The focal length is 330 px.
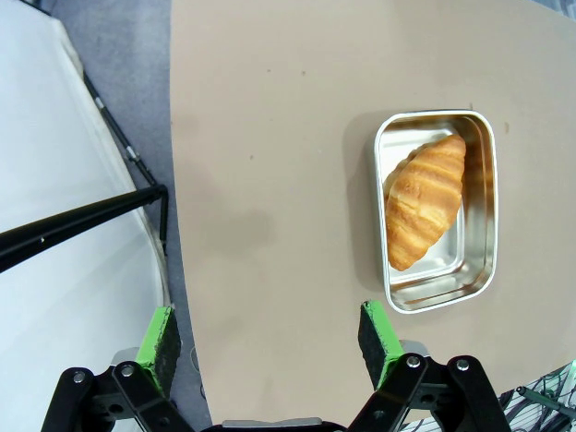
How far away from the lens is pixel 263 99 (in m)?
0.314

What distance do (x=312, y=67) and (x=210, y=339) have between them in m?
0.313

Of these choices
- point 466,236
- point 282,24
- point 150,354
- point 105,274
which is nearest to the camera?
point 150,354

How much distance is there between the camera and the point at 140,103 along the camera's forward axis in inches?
41.02

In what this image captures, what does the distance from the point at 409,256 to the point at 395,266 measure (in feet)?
0.069

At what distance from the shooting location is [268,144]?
322 millimetres

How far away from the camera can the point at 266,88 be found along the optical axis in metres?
0.312

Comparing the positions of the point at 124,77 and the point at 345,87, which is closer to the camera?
the point at 345,87

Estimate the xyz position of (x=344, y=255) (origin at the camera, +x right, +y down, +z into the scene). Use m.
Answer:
(0.060, 0.041, 0.349)

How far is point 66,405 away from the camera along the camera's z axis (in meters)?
0.071

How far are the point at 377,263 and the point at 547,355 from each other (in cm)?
39.8

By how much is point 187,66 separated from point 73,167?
728mm

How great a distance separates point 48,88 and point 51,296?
0.670 metres

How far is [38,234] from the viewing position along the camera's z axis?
36.6cm

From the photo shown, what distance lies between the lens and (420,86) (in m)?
0.319

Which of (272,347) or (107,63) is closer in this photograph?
(272,347)

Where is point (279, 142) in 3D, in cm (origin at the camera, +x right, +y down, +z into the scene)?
(-0.8, -7.2, 32.3)

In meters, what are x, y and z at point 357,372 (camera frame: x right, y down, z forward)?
(0.088, 0.194, 0.380)

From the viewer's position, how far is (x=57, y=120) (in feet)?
2.656

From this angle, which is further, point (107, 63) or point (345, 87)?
point (107, 63)

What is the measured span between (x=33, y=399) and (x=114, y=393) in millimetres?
616

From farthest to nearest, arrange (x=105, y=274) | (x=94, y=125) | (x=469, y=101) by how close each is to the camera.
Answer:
(x=94, y=125)
(x=105, y=274)
(x=469, y=101)

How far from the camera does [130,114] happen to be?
1.051 meters
